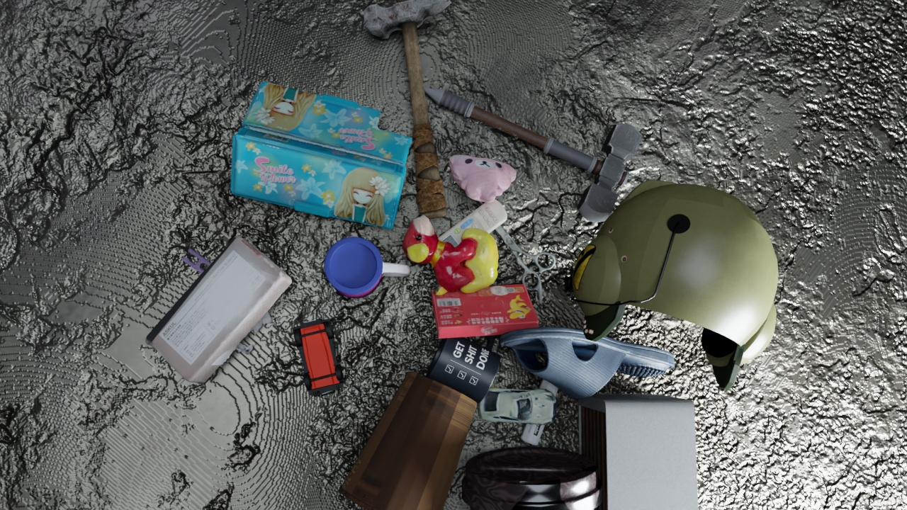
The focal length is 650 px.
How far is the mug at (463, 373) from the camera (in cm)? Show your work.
Opposite edges: (491, 337), (463, 394)
Physical size: about 8.6 cm
Apparent size = sqrt((491 - 463)^2 + (394 - 337)^2) = 64 px
Distance = focal length * physical size / apparent size = 650 * 8.6 / 64 = 87.3 cm
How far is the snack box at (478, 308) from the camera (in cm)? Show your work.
Opposite edges: (435, 319), (533, 304)
Physical size: about 13.3 cm
Apparent size = sqrt((533 - 435)^2 + (319 - 304)^2) = 99 px
Distance = focal length * physical size / apparent size = 650 * 13.3 / 99 = 87.3 cm
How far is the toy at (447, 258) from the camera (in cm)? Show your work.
Opposite edges: (404, 252), (498, 253)
Physical size: about 12.7 cm
Apparent size = sqrt((498 - 404)^2 + (253 - 252)^2) = 94 px
Distance = focal length * physical size / apparent size = 650 * 12.7 / 94 = 87.8 cm
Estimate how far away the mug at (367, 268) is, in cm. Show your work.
Opposite edges: (323, 266), (409, 266)
Physical size: about 11.5 cm
Apparent size = 409 - 323 = 86 px
Distance = focal length * physical size / apparent size = 650 * 11.5 / 86 = 86.9 cm
